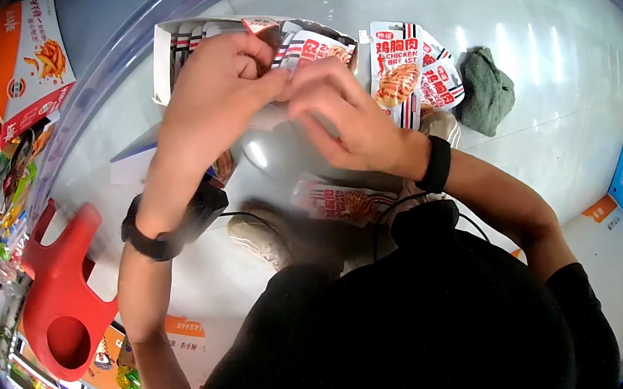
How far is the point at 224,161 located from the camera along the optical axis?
1.235ft

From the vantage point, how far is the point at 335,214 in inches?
18.19

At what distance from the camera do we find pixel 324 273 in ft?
1.51

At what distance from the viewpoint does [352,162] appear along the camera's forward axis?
22.2 centimetres

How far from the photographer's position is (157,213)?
143 mm

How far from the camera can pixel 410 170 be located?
23.3 centimetres

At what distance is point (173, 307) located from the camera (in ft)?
2.74

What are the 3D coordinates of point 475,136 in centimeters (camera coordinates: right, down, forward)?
(32.2, -11.4, 37.5)

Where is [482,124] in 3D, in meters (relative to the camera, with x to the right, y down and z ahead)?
(0.287, -0.117, 0.311)

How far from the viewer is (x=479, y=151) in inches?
15.13

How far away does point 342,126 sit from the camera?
0.18 meters
